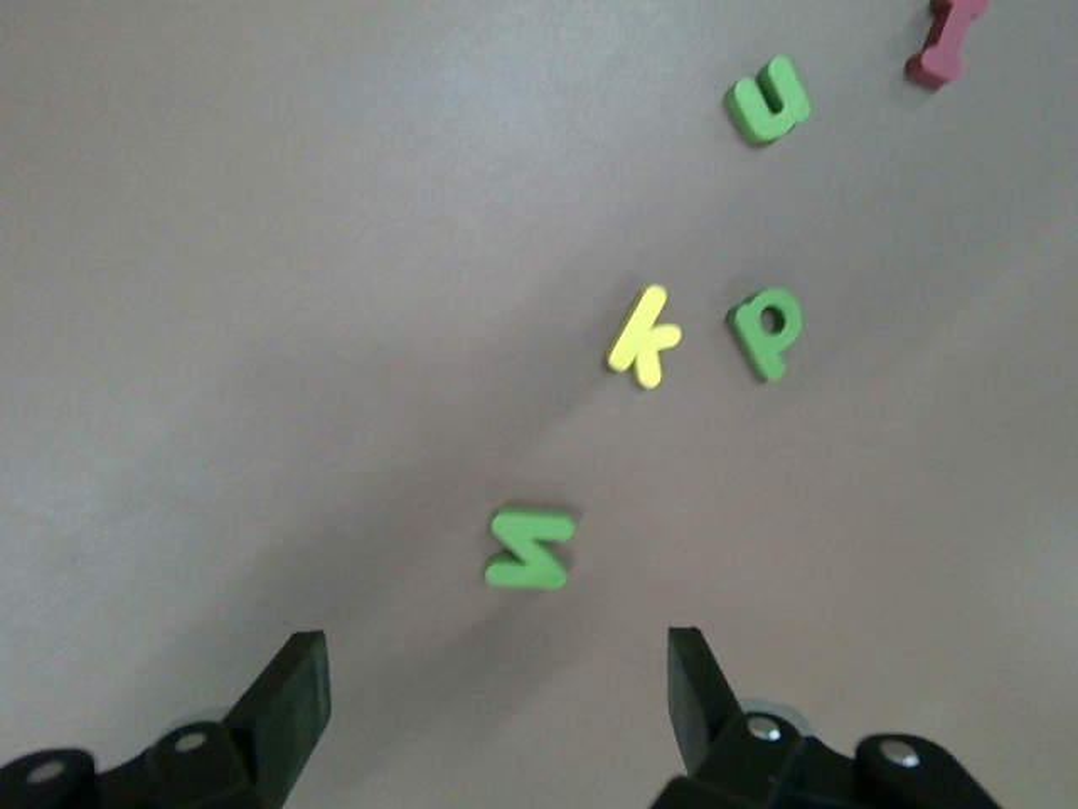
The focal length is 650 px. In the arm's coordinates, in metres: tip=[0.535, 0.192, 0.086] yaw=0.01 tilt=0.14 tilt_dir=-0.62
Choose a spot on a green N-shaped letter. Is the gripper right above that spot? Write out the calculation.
Green N-shaped letter: pixel (531, 550)
Going straight down, the gripper lands at: (485, 514)
Error right in the picture: about 0.017 m
Error up in the picture: about -0.013 m
Picture right, in the arm's axes = (cos(yaw), sin(yaw)) = (cos(0.01), sin(0.01)) = (1.000, 0.010)
Picture up, in the arm's axes = (-sin(yaw), cos(yaw)) = (-0.010, 1.000)
Move = error right * picture right + error up * picture up = 0.017 * (1.000, 0.010) + (-0.013) * (-0.010, 1.000) = (0.017, -0.013) m
New position = tip + move = (0.535, 0.192) + (0.017, -0.013) = (0.552, 0.179) m
Length of the move = sqrt(0.017^2 + (-0.013)^2) = 0.021 m
Lined up (within 0.02 m)? 0.021 >= 0.02, so no
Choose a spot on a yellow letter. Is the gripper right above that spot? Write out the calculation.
Yellow letter: pixel (640, 336)
Going straight down, the gripper lands at: (485, 514)
Error right in the picture: about 0.058 m
Error up in the picture: about 0.068 m
Picture right, in the arm's axes = (cos(yaw), sin(yaw)) = (cos(0.01), sin(0.01)) = (1.000, 0.010)
Picture up, in the arm's axes = (-sin(yaw), cos(yaw)) = (-0.010, 1.000)
Move = error right * picture right + error up * picture up = 0.058 * (1.000, 0.010) + 0.068 * (-0.010, 1.000) = (0.057, 0.069) m
New position = tip + move = (0.535, 0.192) + (0.057, 0.069) = (0.592, 0.261) m
Length of the move = sqrt(0.057^2 + 0.069^2) = 0.089 m
Lined up (within 0.02 m)? 0.089 >= 0.02, so no
